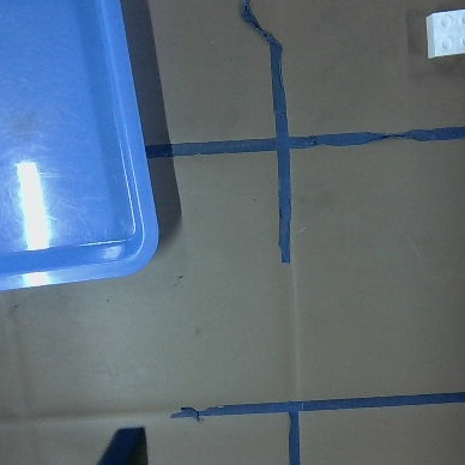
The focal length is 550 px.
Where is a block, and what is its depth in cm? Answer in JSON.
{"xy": [452, 36], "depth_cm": 42.3}
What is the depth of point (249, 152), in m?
0.458
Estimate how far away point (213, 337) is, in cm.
49.4
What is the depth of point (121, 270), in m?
0.446
